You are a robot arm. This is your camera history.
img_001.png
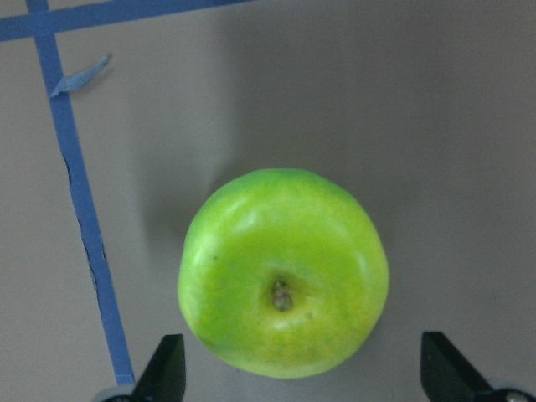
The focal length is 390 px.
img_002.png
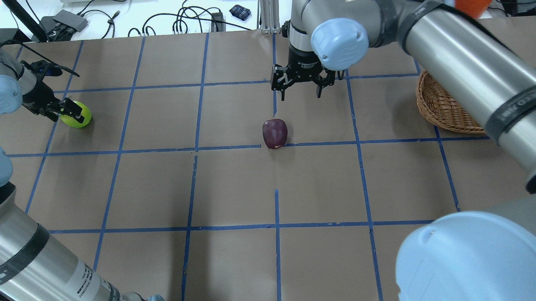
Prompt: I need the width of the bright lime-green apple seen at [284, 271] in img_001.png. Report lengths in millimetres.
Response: 84 mm

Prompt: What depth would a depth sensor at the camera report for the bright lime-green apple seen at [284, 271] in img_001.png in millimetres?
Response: 147 mm

